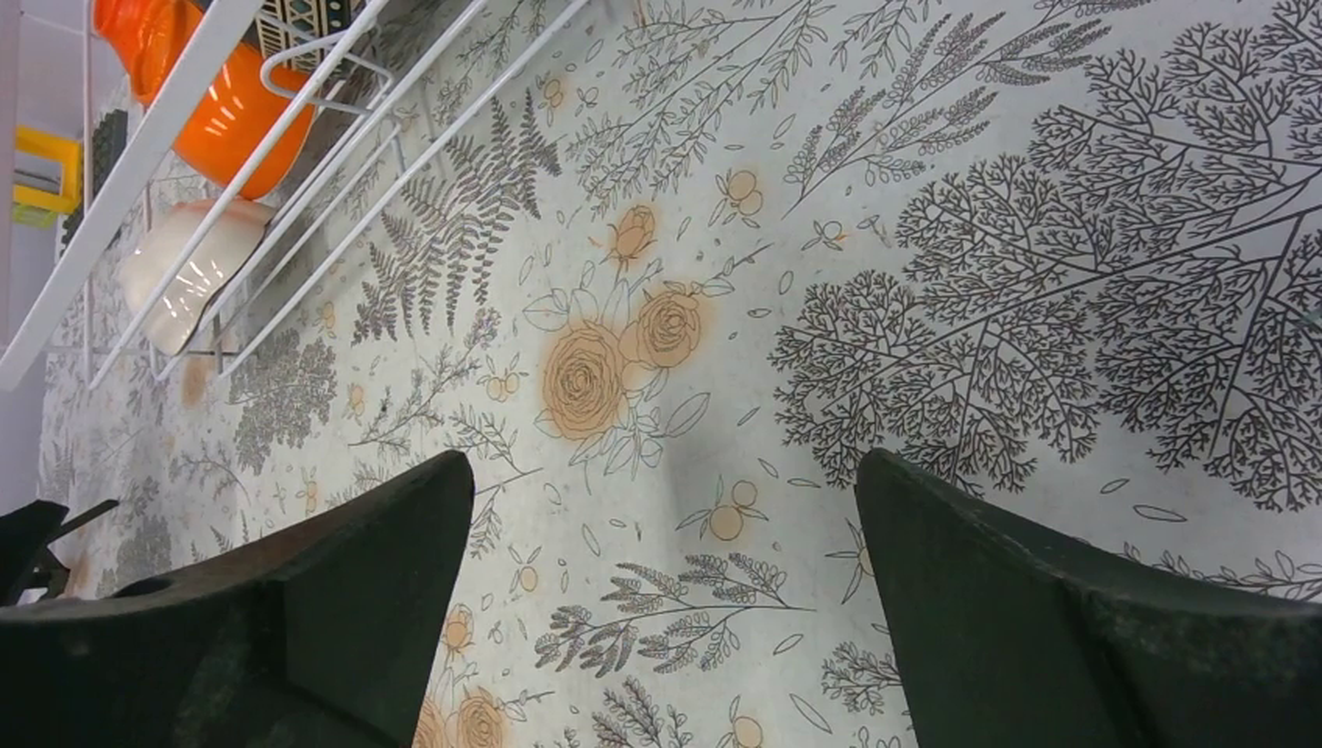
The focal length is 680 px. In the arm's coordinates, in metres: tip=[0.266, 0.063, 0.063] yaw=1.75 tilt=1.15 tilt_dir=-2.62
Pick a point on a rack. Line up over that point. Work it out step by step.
Rack: at (94, 242)
Spot straight below the gripper: (787, 470)
Offset right in the picture ≈ -0.229 m
Offset up in the picture ≈ 0.087 m
Picture right, in the arm's axes = (cos(yaw), sin(yaw)) = (cos(1.75), sin(1.75)) = (-0.178, 0.984)
Picture up, in the arm's axes = (-sin(yaw), cos(yaw)) = (-0.984, -0.178)
Move = offset right * picture right + offset up * picture up = -0.229 * (-0.178, 0.984) + 0.087 * (-0.984, -0.178) = (-0.045, -0.241) m
New position = tip + move = (0.266, 0.063) + (-0.045, -0.241) = (0.221, -0.178) m
Distance to move = sqrt((-0.045)^2 + (-0.241)^2) = 0.245 m
Lined up to begin with (within 0.02 m)? 0.245 >= 0.02, so no
